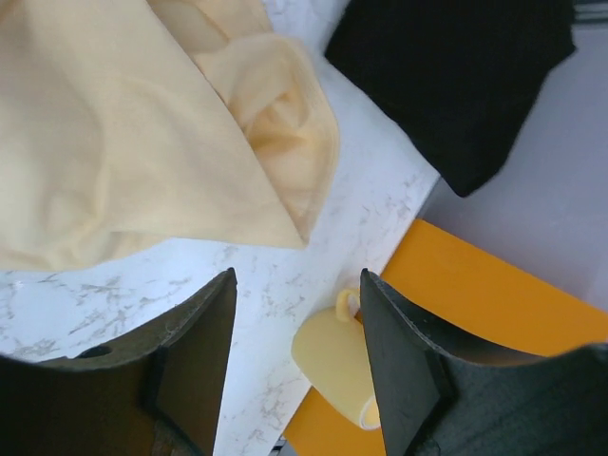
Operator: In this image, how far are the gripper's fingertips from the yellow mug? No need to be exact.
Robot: 24 cm
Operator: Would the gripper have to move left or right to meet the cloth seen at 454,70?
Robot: right
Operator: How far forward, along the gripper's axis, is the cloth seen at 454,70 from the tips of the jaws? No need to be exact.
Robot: 24 cm
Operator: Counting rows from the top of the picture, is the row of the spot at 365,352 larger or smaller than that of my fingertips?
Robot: larger
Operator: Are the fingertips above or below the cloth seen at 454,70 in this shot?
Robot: below
